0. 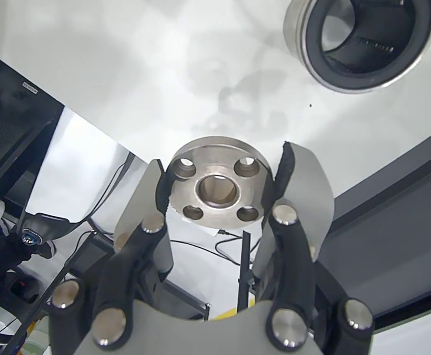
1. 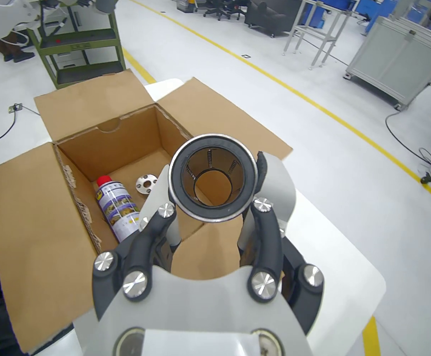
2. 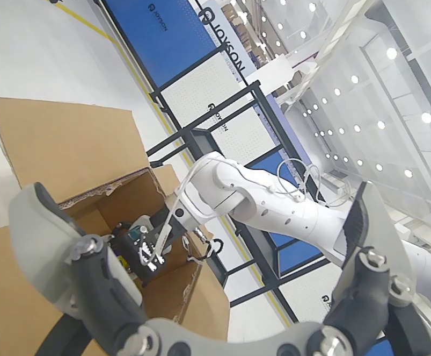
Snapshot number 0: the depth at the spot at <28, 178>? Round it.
72 centimeters
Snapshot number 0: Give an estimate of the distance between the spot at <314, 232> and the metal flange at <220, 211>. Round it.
5 centimeters
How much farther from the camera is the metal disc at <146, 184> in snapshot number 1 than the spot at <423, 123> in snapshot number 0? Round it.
25 centimeters
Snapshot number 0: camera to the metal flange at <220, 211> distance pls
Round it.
12 centimeters
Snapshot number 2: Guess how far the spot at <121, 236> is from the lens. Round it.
34 centimeters
